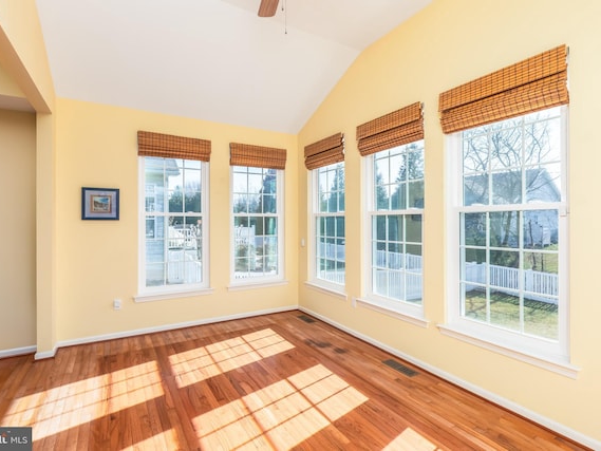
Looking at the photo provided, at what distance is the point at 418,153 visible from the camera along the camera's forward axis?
118 inches

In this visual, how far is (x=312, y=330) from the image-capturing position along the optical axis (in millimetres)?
3891

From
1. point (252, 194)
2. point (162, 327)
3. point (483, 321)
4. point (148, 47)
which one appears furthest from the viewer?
point (252, 194)

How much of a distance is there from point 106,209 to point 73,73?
4.65ft

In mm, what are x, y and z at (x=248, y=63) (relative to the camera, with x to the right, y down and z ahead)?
(-588, -1827, 3532)

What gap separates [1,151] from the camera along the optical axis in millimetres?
3120

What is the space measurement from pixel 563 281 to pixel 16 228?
4.78 metres

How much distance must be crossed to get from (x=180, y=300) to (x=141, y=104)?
243cm

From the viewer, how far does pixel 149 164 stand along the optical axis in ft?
12.6

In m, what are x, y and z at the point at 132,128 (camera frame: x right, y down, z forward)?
(-1.99, -1.15, 3.67)

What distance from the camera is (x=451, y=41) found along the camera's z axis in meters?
2.60

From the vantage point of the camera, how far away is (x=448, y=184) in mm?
2680

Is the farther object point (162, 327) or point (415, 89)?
point (162, 327)

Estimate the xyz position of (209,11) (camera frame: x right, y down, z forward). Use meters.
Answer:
(-0.86, -2.02, 2.93)

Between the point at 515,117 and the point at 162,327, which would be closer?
the point at 515,117

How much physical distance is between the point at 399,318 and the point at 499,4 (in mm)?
2674

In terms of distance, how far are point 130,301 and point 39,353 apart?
36.1 inches

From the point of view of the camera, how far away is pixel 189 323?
4029mm

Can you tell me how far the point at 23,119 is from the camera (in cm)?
321

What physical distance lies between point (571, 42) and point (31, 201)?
476 cm

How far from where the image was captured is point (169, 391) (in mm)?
2479

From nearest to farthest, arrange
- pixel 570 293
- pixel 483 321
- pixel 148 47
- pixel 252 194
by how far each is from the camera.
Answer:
pixel 570 293 < pixel 483 321 < pixel 148 47 < pixel 252 194

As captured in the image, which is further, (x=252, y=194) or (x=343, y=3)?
(x=252, y=194)
